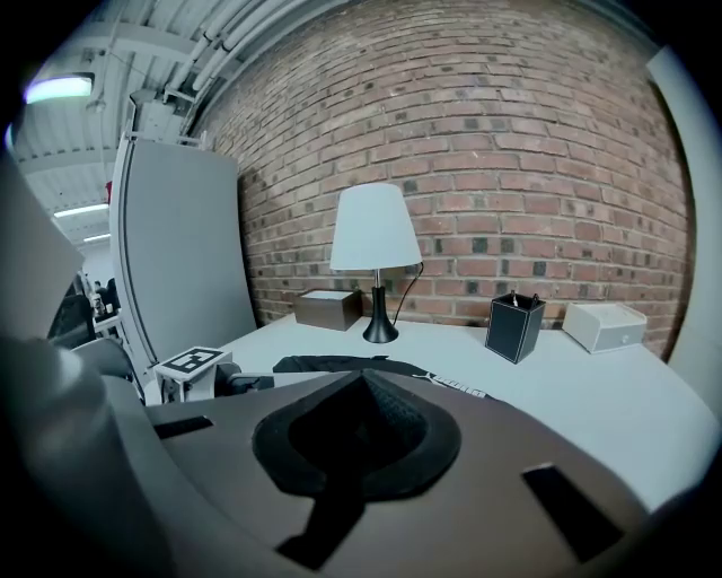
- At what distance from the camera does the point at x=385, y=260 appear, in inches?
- 12.5 in
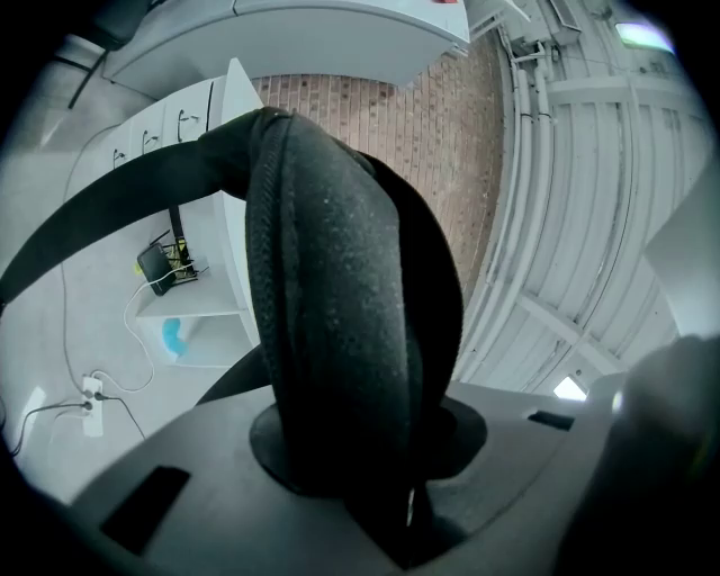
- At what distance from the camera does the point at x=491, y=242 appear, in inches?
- 56.0 in
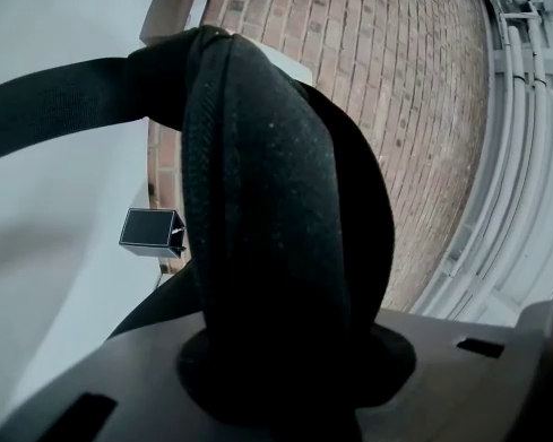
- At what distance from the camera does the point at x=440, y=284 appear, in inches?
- 40.4 in
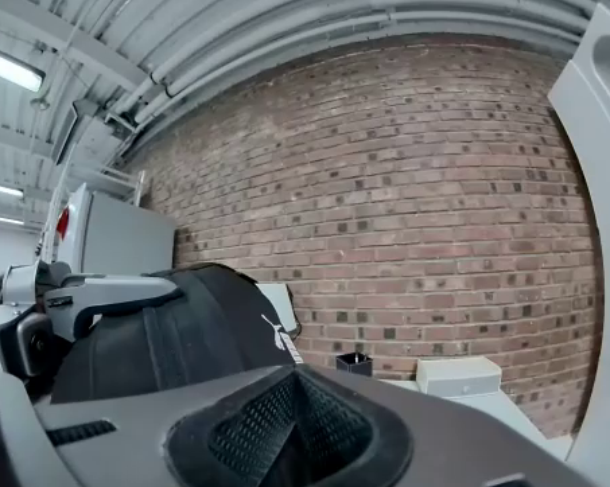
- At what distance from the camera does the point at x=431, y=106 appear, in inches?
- 30.6 in
